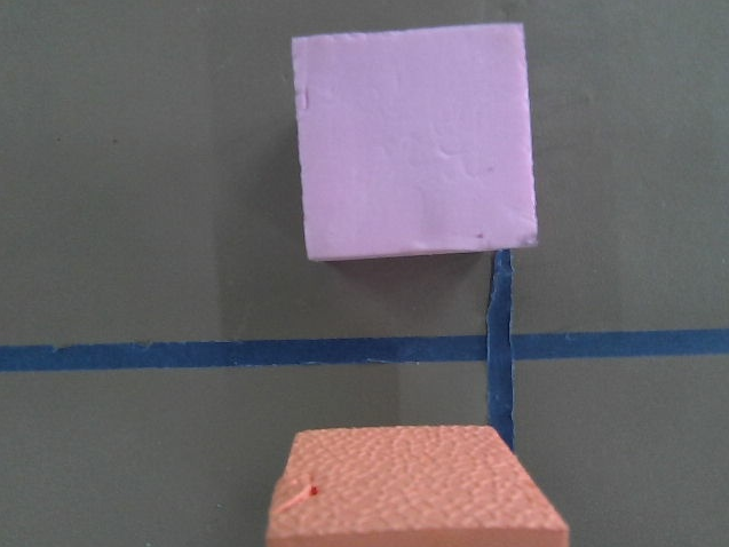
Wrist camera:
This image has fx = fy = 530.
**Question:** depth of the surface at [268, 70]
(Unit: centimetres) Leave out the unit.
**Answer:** 19.9

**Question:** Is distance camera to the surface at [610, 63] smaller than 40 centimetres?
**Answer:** yes

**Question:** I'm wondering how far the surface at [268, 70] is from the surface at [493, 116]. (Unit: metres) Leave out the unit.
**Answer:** 0.097

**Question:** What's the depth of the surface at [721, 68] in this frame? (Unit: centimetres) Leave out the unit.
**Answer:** 20.2

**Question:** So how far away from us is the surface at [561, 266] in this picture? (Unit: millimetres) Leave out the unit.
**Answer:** 201

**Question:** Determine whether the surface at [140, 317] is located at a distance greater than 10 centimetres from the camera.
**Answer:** yes

